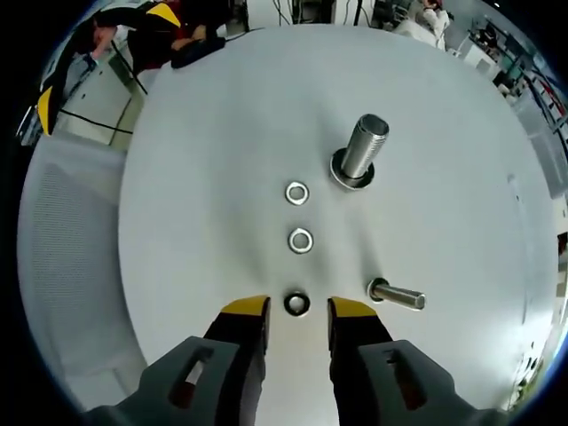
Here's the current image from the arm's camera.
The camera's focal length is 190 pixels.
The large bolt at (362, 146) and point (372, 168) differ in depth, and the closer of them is the large bolt at (362, 146).
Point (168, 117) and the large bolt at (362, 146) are 236 mm apart.
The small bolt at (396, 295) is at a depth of 91 mm.
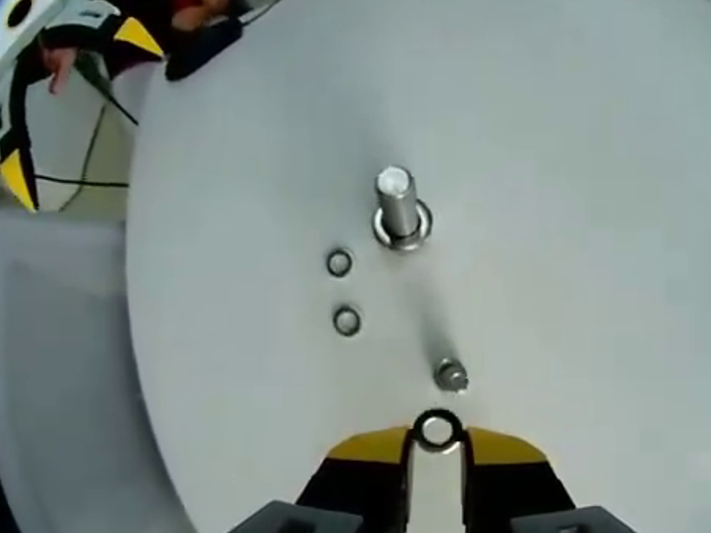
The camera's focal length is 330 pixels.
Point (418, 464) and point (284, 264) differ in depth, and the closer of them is point (418, 464).
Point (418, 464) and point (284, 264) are 155 mm apart.
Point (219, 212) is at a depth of 252 mm.
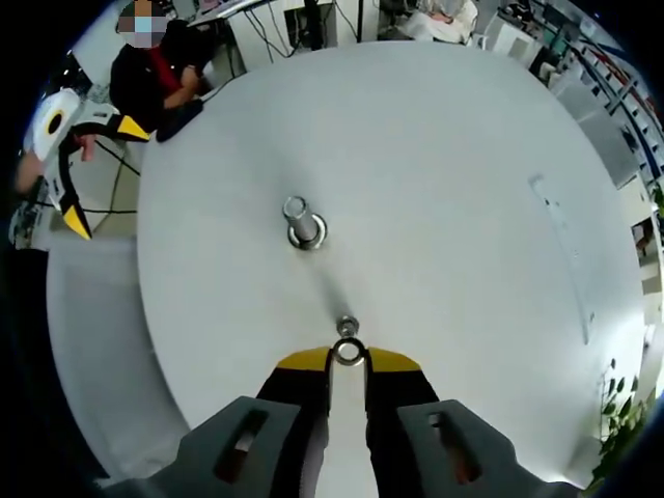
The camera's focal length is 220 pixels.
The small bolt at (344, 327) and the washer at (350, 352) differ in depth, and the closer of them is the washer.
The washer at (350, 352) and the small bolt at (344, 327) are 61 mm apart.
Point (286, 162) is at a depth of 235 mm.
